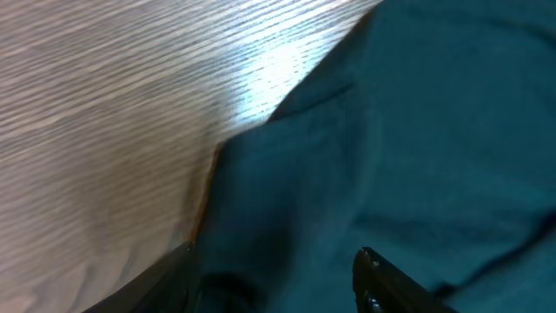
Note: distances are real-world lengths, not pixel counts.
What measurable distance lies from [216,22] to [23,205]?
0.540ft

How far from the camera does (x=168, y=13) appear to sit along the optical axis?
16.9cm

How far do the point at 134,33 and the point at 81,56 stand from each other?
33 millimetres

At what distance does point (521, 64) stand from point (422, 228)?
0.143 meters

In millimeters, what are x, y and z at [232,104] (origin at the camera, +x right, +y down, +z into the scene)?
(-30, -34, 183)

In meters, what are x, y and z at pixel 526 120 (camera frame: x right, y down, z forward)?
(0.193, -0.029, 0.217)

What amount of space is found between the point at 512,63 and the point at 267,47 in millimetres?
184

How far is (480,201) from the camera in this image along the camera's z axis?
0.221 metres

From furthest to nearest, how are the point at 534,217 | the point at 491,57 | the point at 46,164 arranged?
the point at 534,217, the point at 491,57, the point at 46,164

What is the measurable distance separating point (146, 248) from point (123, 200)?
0.117 feet

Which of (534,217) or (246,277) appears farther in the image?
(534,217)

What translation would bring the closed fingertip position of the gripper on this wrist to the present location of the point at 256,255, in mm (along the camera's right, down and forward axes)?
(-14, 31, 92)

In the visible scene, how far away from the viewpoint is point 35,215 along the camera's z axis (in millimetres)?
174

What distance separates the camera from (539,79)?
21.4 cm

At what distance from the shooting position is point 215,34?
0.573 feet

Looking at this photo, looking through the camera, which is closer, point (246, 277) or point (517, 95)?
point (246, 277)

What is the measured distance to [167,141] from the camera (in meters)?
0.180

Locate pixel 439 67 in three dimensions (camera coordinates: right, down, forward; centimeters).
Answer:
(11.4, -6.4, 19.9)

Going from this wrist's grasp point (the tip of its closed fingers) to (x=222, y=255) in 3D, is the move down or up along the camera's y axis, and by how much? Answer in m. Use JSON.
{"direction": "down", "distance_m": 0.031}

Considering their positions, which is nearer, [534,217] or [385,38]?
[385,38]

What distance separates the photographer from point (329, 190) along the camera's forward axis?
0.588 ft

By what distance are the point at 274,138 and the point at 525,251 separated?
0.751 feet

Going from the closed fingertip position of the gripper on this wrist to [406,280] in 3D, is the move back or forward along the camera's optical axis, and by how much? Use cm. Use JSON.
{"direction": "back", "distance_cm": 2.7}

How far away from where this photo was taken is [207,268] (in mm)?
189

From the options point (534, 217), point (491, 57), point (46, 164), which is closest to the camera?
point (46, 164)

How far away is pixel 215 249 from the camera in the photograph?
18.7cm

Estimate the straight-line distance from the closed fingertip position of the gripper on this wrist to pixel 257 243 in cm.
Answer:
9.4
